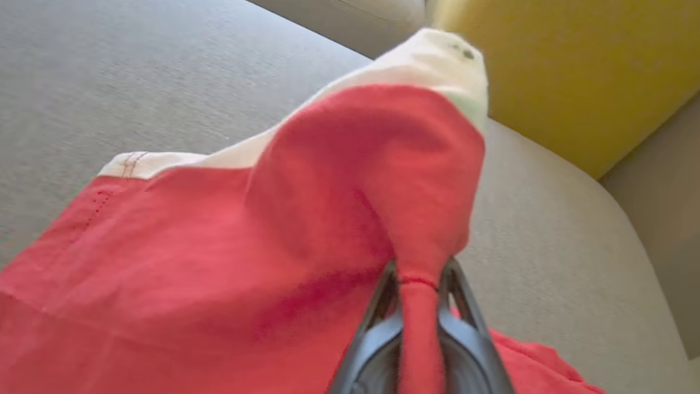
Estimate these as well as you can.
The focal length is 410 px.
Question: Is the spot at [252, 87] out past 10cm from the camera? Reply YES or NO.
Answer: YES

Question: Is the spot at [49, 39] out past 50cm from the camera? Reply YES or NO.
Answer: NO

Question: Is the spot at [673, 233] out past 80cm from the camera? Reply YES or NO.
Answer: NO

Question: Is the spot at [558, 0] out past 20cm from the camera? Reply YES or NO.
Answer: YES

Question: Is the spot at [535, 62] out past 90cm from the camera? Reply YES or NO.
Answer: NO

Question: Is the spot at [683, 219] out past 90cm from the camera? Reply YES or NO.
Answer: NO

